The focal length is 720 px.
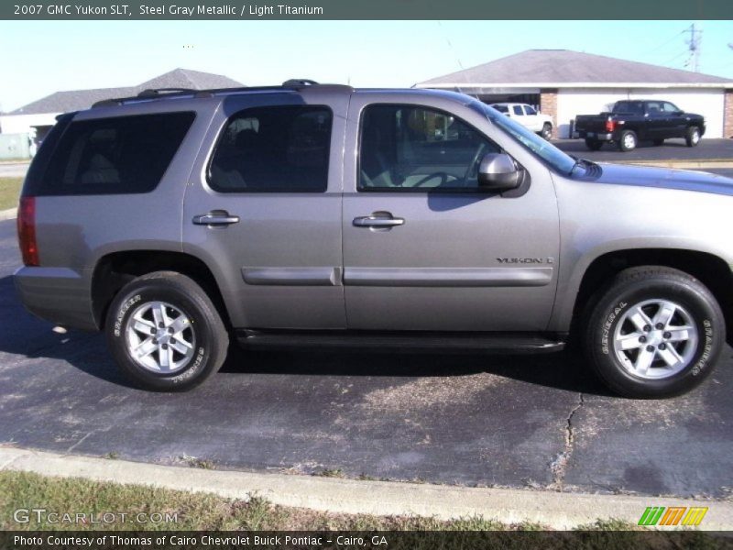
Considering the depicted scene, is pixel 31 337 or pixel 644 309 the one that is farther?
pixel 31 337

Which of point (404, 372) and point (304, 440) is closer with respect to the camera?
point (304, 440)

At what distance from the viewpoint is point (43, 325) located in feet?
21.3

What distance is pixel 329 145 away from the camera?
14.7 ft

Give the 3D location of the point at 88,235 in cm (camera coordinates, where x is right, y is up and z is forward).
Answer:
(-182, 26, 469)

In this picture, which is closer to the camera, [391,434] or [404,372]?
[391,434]

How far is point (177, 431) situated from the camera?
425cm

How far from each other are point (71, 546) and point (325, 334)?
202cm

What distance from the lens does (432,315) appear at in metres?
4.40

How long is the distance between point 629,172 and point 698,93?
123ft

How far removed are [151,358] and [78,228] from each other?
98cm

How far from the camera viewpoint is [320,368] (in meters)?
5.18

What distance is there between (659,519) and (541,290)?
154cm

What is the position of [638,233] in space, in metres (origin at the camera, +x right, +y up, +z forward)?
(1.55, 0.24, 4.10)

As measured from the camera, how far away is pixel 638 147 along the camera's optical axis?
29.4 metres

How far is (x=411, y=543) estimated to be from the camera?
2.97 metres

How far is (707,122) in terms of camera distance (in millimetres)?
37656

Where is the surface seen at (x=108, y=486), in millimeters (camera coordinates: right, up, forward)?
(-1255, -1028, 3488)

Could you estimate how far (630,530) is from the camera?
3.00 metres

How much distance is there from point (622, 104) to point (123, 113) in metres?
26.9

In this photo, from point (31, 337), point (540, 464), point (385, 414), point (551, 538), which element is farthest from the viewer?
point (31, 337)

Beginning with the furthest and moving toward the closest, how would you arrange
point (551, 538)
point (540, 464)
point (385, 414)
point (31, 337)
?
point (31, 337)
point (385, 414)
point (540, 464)
point (551, 538)

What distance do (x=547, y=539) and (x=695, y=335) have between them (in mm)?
1866
